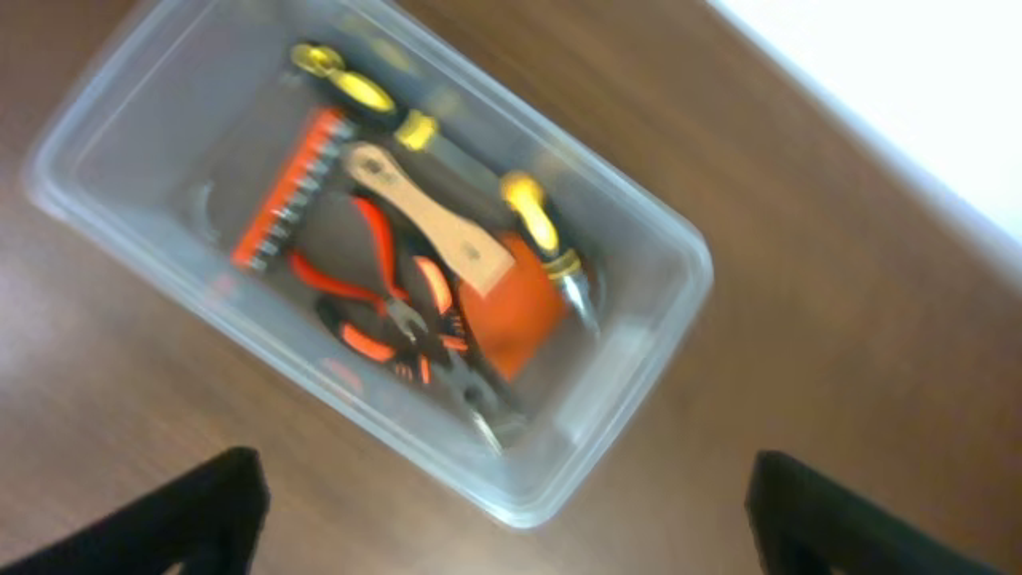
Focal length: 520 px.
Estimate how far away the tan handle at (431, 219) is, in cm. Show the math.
True size ≈ 13.5 cm
Opposite edges: (350, 149), (500, 278)
Size in pixels = √((500 - 350)² + (278 - 149)²) = 198 px
Depth = focal length × true size / size in pixels = 520 × 13.5 / 198 = 35.5 cm
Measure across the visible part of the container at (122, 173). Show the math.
True size ≈ 32.9 cm
Opposite edges: (120, 39), (641, 400)
Size in pixels = √((641 - 120)² + (400 - 39)²) = 634 px
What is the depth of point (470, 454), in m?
0.36
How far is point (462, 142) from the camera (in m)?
0.35
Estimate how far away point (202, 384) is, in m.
0.34
